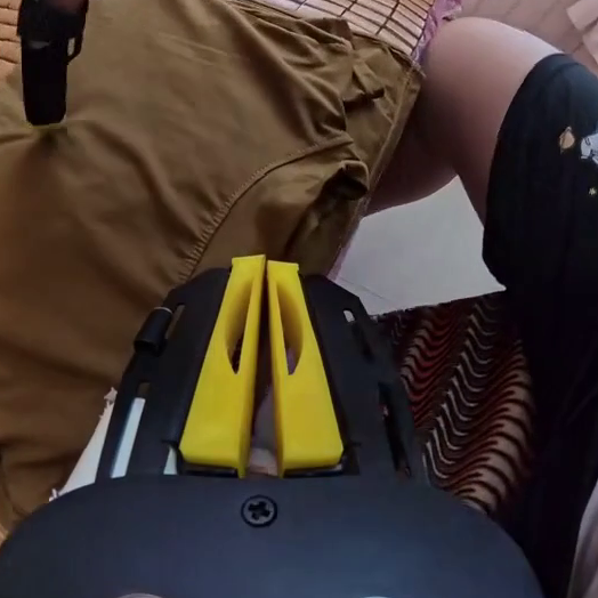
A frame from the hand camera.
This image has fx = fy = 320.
- Using depth, how far is the spot at (451, 459) from the spot at (102, 220), in cm? Roughly is fine. Number only.
= 33
- Using depth, how far is the spot at (312, 388) from the spot at (213, 528), in cm? Roughly is fine. Number only.
= 4
- Using depth, how far is the spot at (41, 200) from the spot at (376, 442), in cm? Roughly is fine. Number only.
= 22
- closest to cam between the spot at (312, 388) and the spot at (41, 200)?
= spot at (312, 388)
- Range to the spot at (102, 220), in cm? Roughly is fine. Number only.
= 17
- Which one's nearer, the spot at (376, 442) or the spot at (451, 459)?
= spot at (376, 442)
- Depth estimate for the spot at (213, 528), please. I need it in cm. Roughly is fine. Number only.
= 5
- Can you tell how far the spot at (240, 213) is from the camera, in cm? Roughly is fine. Number only.
= 18
